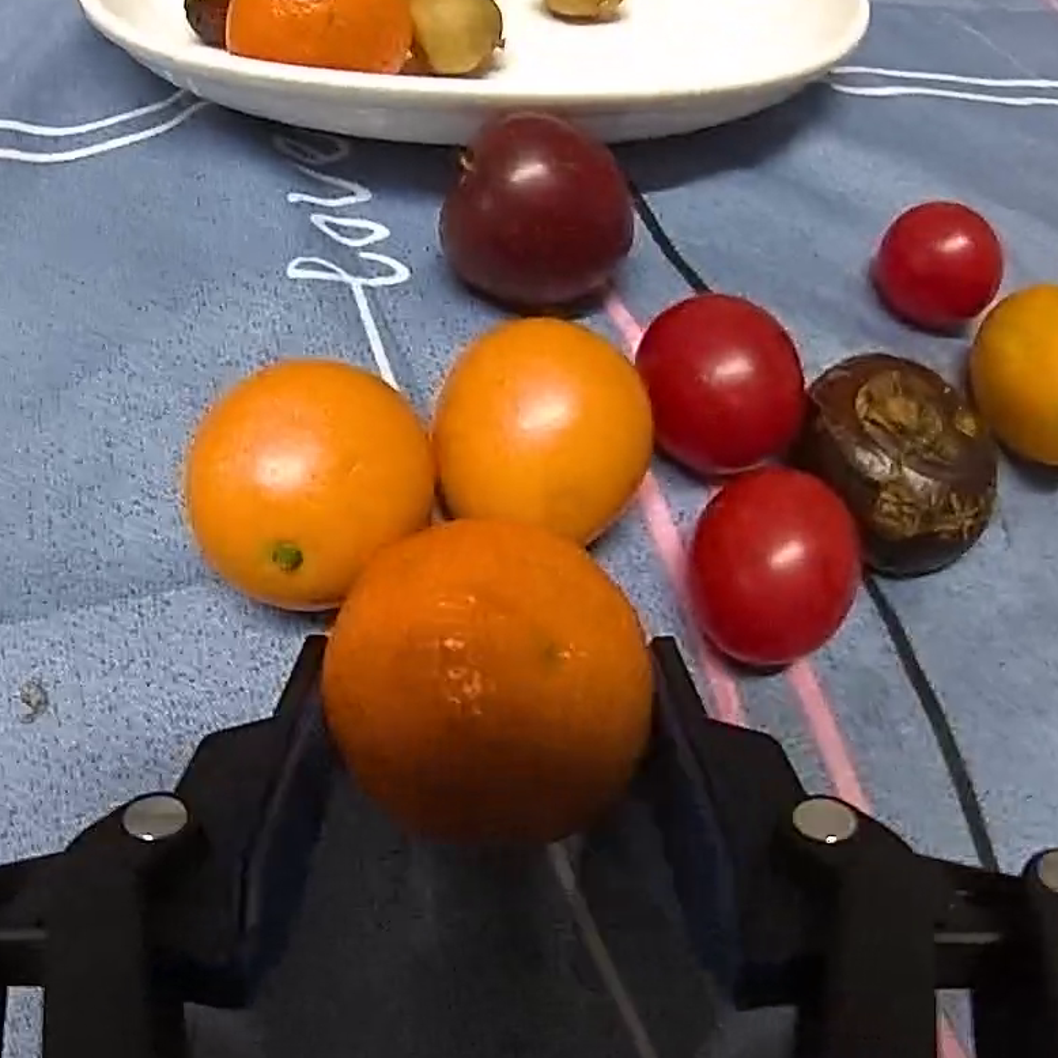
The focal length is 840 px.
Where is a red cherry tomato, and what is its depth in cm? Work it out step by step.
Pixel: (774, 551)
Edge pixels: (729, 654), (816, 480)
Size in the image = √((816 − 729)² + (654 − 480)²) = 195 px
Real size ≈ 2.9 cm
Distance from the camera = focal length × real size ÷ size in the image = 840 × 2.9 ÷ 195 = 12.5 cm
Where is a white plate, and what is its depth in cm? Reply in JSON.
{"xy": [744, 6], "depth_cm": 25.5}
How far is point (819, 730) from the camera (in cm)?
12.2
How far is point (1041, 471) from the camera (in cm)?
15.3
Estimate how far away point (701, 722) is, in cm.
9.6
